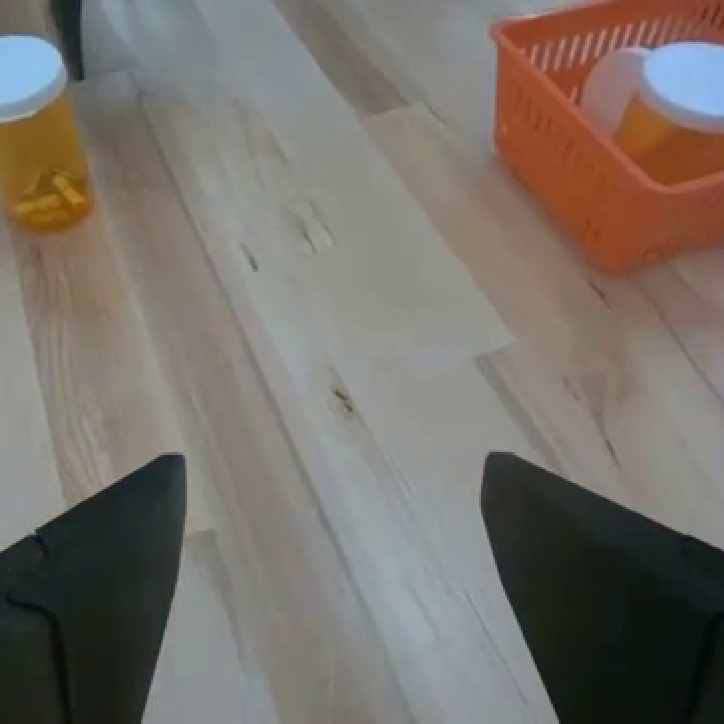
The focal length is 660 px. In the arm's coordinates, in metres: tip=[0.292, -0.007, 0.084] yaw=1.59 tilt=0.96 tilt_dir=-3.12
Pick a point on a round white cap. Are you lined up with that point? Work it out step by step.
Round white cap: at (706, 87)
Going straight down, the gripper lands at: (311, 623)
Offset right in the image ~ 0.143 m
Offset up in the image ~ 0.168 m
Image right, in the arm's axes = (cos(yaw), sin(yaw)) = (cos(1.59), sin(1.59)) = (-0.019, 1.000)
Image up, in the arm's axes = (-sin(yaw), cos(yaw)) = (-1.000, -0.019)
Move = offset right * image right + offset up * image up = 0.143 * (-0.019, 1.000) + 0.168 * (-1.000, -0.019) = (-0.171, 0.140) m
Target = tip + move = (0.292, -0.007) + (-0.171, 0.140) = (0.121, 0.133) m
Distance to move = sqrt((-0.171)**2 + 0.140**2) = 0.221 m
Lined up (within 0.02 m)? 0.221 >= 0.02, so no
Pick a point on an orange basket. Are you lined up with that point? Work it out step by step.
Orange basket: at (636, 220)
Going straight down, the gripper lands at: (311, 623)
Offset right in the image ~ 0.117 m
Offset up in the image ~ 0.129 m
Image right, in the arm's axes = (cos(yaw), sin(yaw)) = (cos(1.59), sin(1.59)) = (-0.019, 1.000)
Image up, in the arm's axes = (-sin(yaw), cos(yaw)) = (-1.000, -0.019)
Move = offset right * image right + offset up * image up = 0.117 * (-0.019, 1.000) + 0.129 * (-1.000, -0.019) = (-0.131, 0.115) m
Target = tip + move = (0.292, -0.007) + (-0.131, 0.115) = (0.161, 0.108) m
Distance to move = sqrt((-0.131)**2 + 0.115**2) = 0.174 m
Lined up (within 0.02 m)? 0.174 >= 0.02, so no
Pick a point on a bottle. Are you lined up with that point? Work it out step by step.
Bottle: at (5, 77)
Going straight down, the gripper lands at: (311, 623)
Offset right in the image ~ -0.110 m
Offset up in the image ~ 0.175 m
Image right, in the arm's axes = (cos(yaw), sin(yaw)) = (cos(1.59), sin(1.59)) = (-0.019, 1.000)
Image up, in the arm's axes = (-sin(yaw), cos(yaw)) = (-1.000, -0.019)
Move = offset right * image right + offset up * image up = -0.110 * (-0.019, 1.000) + 0.175 * (-1.000, -0.019) = (-0.173, -0.113) m
Target = tip + move = (0.292, -0.007) + (-0.173, -0.113) = (0.119, -0.120) m
Distance to move = sqrt((-0.173)**2 + (-0.113)**2) = 0.207 m
Lined up (within 0.02 m)? 0.207 >= 0.02, so no
